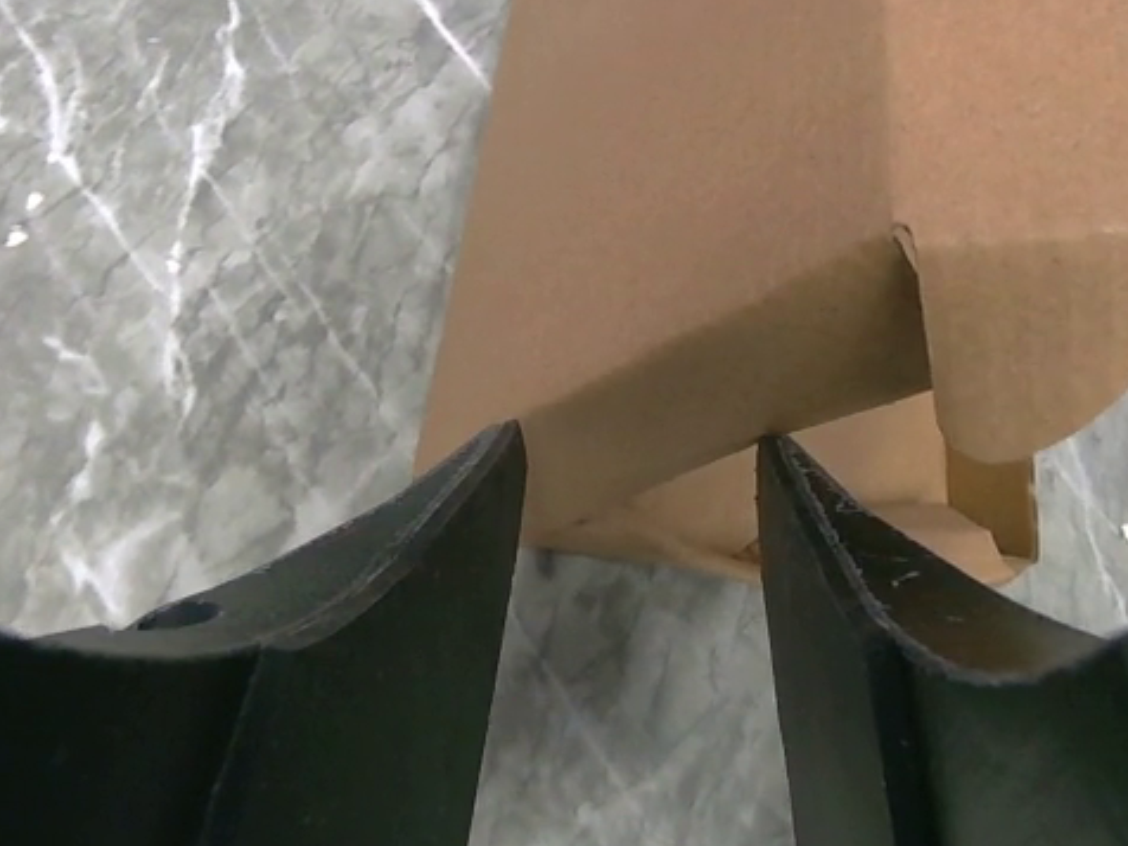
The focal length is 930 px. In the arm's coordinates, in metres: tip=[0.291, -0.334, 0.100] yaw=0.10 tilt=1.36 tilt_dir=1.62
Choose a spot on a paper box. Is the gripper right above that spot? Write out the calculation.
Paper box: pixel (849, 129)
Spot straight below the gripper: (627, 469)
Offset right in the image ≈ 0.017 m
Offset up in the image ≈ 0.027 m
Image right, in the arm's axes = (cos(yaw), sin(yaw)) = (cos(0.10), sin(0.10)) = (0.995, 0.100)
Image up, in the arm's axes = (-sin(yaw), cos(yaw)) = (-0.100, 0.995)
Move = offset right × image right + offset up × image up = 0.017 × (0.995, 0.100) + 0.027 × (-0.100, 0.995) = (0.014, 0.029) m
Goal = tip + move = (0.291, -0.334) + (0.014, 0.029) = (0.305, -0.305) m
Distance to move = √(0.014² + 0.029²) = 0.032 m
Lined up (within 0.02 m)? 0.032 ≥ 0.02, so no
